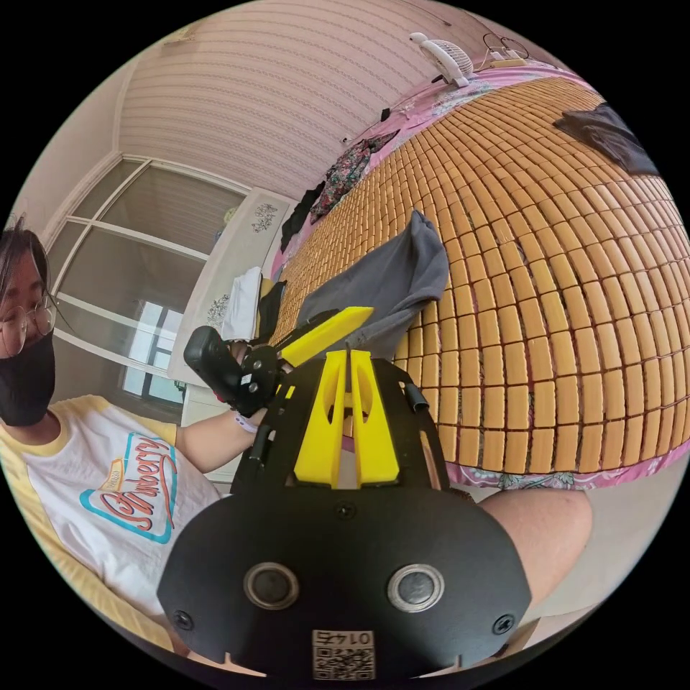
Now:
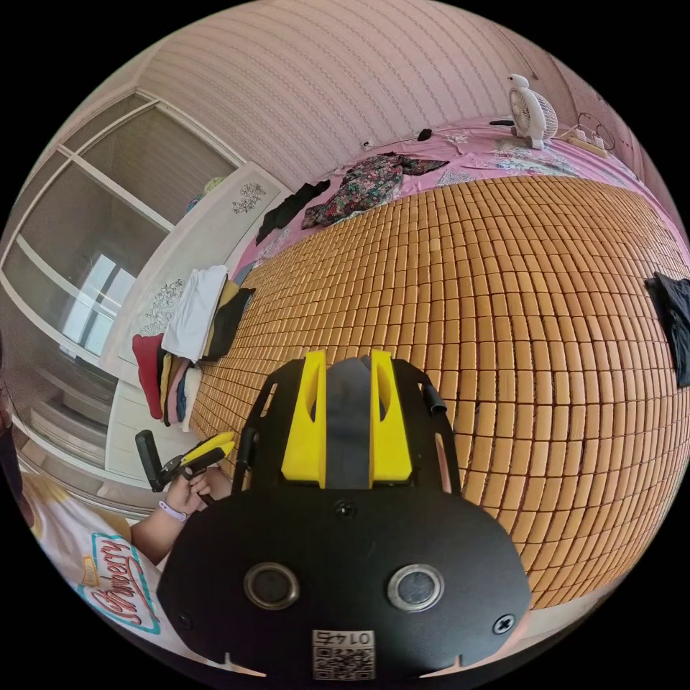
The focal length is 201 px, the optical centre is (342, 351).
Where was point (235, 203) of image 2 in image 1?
[254, 225]
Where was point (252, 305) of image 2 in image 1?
[286, 291]
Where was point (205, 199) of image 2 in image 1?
[227, 228]
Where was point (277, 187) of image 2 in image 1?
[285, 202]
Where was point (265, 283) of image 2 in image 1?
[293, 273]
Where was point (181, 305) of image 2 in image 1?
[230, 304]
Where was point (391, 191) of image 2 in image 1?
[364, 170]
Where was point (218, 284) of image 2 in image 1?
[256, 280]
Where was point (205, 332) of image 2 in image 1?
[253, 316]
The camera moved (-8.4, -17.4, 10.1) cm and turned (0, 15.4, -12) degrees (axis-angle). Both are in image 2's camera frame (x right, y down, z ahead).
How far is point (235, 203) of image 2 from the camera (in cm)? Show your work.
Same point in image 1: (254, 225)
Lens distortion: too large to triangulate
Depth ≈ 105.0 cm
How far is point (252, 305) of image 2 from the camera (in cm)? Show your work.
Same point in image 1: (286, 291)
Lens distortion: too large to triangulate
Depth ≈ 67.6 cm
